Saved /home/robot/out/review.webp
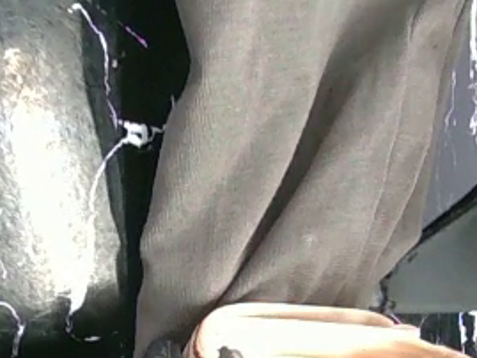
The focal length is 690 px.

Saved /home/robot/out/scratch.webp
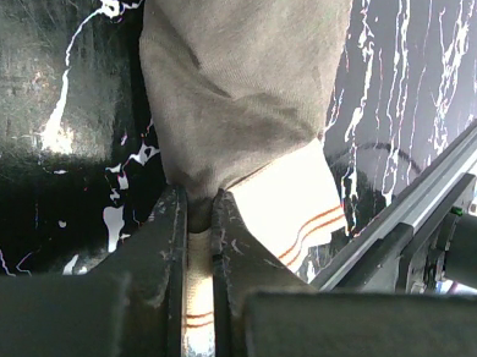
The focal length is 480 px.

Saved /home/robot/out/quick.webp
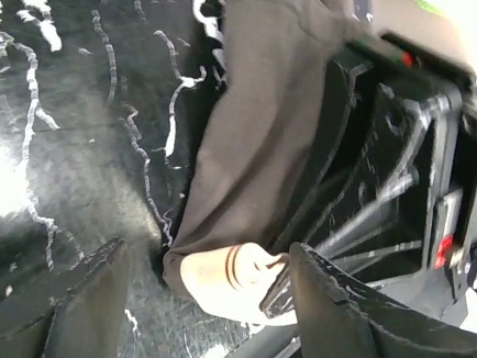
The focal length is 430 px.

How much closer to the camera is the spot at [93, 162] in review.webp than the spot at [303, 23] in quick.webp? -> 9.7 cm
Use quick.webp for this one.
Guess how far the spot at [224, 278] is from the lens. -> About 18.9 cm
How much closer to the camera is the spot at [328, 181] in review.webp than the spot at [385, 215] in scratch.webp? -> 18.9 cm
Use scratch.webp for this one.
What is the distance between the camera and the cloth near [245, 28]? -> About 12.8 cm
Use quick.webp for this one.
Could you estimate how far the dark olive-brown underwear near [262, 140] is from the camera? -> About 22.2 cm
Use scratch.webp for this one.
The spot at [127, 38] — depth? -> About 12.4 cm
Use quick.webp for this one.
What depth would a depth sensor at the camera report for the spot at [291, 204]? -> About 20.7 cm
